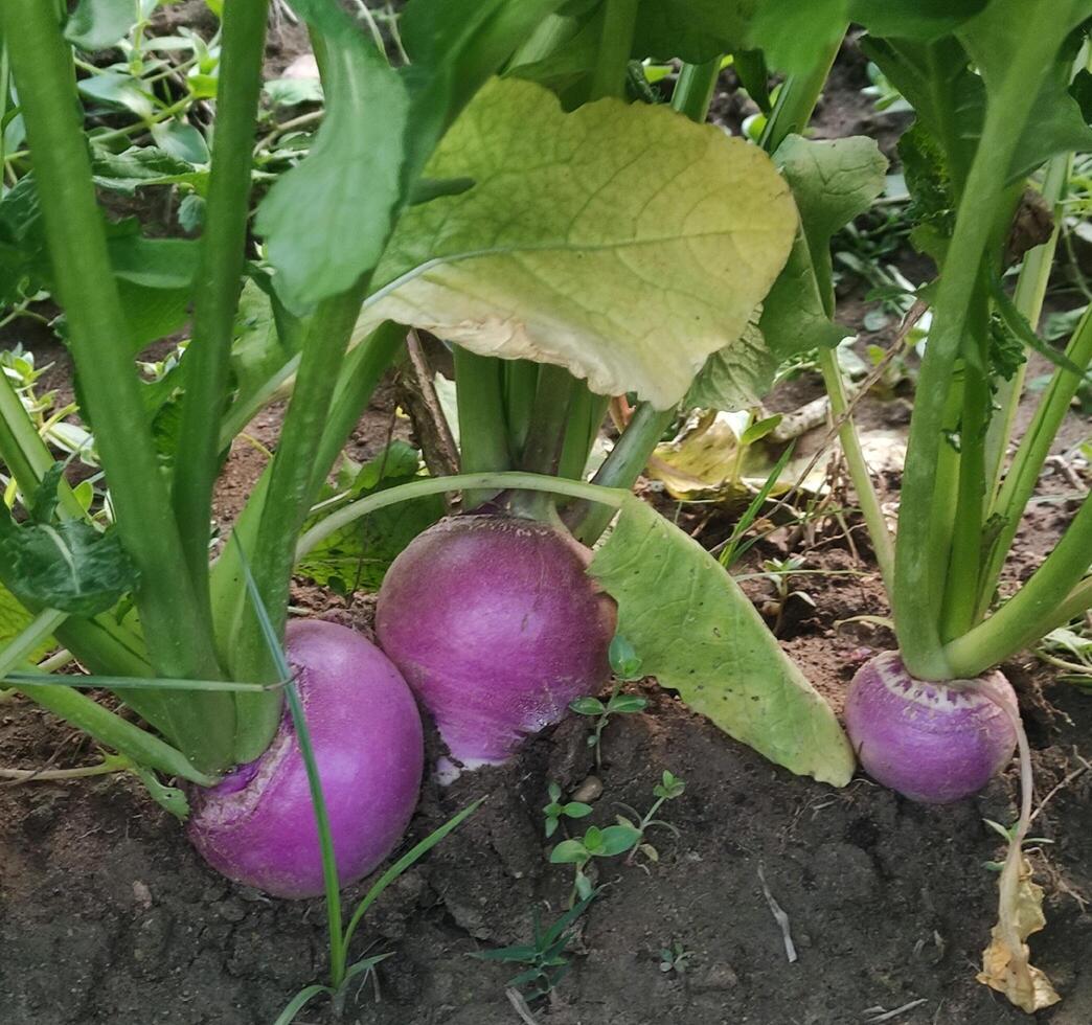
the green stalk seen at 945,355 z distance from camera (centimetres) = 54.1
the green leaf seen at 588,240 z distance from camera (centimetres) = 55.8
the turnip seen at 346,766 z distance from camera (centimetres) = 56.9
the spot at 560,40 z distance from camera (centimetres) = 58.1
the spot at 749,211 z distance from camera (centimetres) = 55.2
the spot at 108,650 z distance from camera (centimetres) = 54.2
